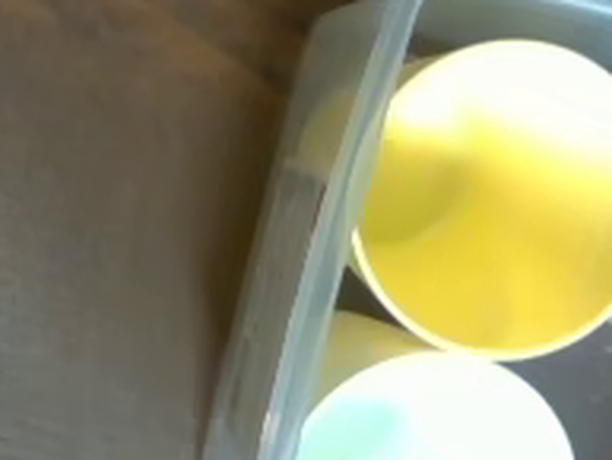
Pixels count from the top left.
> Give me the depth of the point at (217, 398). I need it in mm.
332mm
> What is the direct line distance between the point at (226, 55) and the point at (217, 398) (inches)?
4.3in
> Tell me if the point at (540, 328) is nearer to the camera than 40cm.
yes
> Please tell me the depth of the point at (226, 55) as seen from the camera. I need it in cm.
31.6cm
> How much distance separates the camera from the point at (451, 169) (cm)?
33.1cm
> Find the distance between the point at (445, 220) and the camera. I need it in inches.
12.9in
